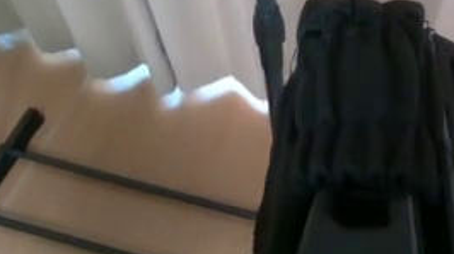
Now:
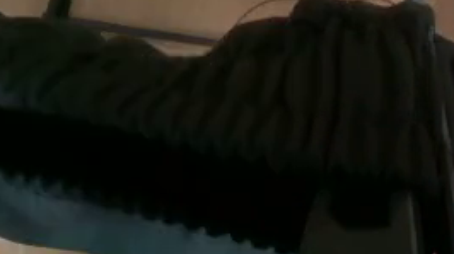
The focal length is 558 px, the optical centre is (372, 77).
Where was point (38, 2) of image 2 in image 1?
[2, 131]
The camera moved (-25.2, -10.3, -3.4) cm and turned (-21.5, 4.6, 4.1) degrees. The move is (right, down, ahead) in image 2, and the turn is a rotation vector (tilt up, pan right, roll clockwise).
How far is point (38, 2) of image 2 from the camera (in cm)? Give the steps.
Match in image 1: (2, 131)
Lens distortion: too large to triangulate
Estimated depth ~ 131.9 cm
